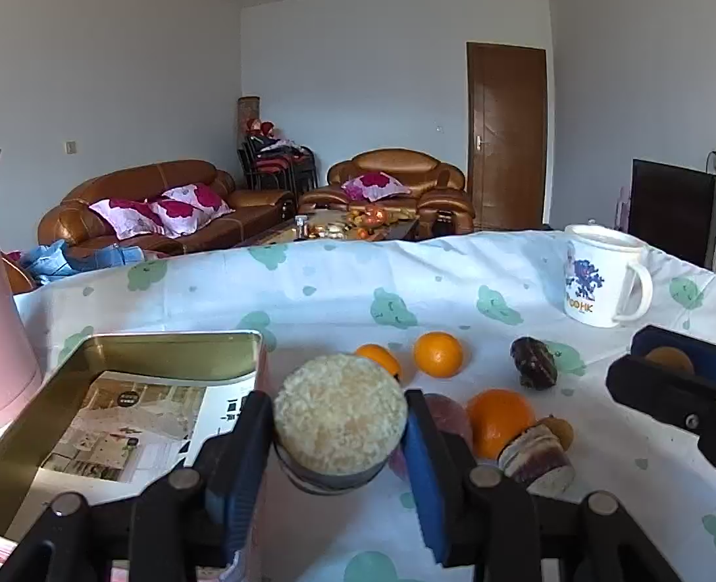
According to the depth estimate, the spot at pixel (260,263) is 0.4 m from the camera.
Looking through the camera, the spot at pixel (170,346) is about 0.3 m away.
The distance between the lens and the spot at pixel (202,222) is 2.6 m.
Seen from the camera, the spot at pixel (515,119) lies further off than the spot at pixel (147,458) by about 3.6 m.
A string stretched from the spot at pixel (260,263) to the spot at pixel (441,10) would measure 4.5 m.
